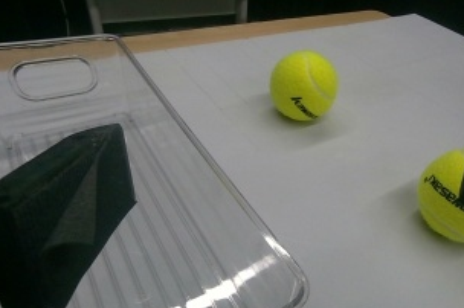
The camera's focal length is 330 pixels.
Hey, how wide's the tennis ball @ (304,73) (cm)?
6.0 centimetres.
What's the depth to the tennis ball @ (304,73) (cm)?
29.2 centimetres.
